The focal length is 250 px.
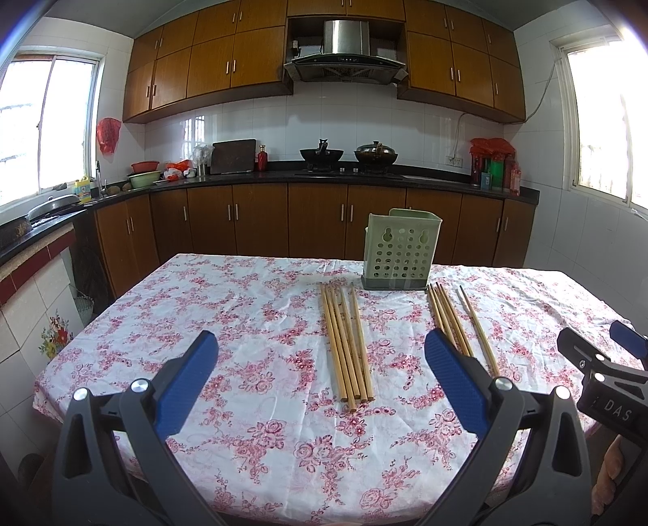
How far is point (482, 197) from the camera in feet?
4.695

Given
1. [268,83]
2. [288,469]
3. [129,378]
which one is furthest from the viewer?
[268,83]

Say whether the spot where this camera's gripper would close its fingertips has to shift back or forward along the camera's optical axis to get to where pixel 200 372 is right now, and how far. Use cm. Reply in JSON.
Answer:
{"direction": "back", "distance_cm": 4.1}

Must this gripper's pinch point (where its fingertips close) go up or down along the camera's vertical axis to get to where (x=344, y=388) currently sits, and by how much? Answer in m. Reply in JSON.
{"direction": "down", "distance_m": 0.098}

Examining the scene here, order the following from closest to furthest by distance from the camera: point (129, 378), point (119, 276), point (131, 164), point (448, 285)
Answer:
point (129, 378), point (448, 285), point (119, 276), point (131, 164)

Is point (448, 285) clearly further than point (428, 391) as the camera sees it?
Yes

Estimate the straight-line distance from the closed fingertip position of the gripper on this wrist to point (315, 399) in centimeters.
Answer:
14.7

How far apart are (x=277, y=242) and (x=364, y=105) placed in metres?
1.346

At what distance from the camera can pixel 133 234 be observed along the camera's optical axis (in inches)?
56.15

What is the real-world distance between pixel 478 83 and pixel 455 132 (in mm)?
553

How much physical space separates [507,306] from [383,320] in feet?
0.911

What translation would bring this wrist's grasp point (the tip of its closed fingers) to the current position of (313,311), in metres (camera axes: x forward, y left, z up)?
(0.257, 0.014, -0.040)

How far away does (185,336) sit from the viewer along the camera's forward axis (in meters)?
0.307

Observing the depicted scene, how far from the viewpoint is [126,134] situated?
159.8 centimetres

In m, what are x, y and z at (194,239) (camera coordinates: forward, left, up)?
(1.674, 0.955, 0.184)

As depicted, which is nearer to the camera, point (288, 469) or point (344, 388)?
point (288, 469)

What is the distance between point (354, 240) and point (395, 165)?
0.851m

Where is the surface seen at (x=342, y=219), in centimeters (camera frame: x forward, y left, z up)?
(157.1, -12.4, 28.4)

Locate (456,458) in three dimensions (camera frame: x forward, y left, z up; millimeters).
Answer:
(152, -124, -181)

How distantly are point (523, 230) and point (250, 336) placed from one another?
81.65 inches

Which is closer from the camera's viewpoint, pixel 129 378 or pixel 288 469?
pixel 288 469

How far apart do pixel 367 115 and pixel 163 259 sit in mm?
2069

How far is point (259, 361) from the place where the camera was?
0.280 metres

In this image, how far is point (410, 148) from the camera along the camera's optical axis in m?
1.862

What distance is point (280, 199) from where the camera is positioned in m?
1.535

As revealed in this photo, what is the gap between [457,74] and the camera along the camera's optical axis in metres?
1.258

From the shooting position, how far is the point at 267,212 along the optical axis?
5.158 feet
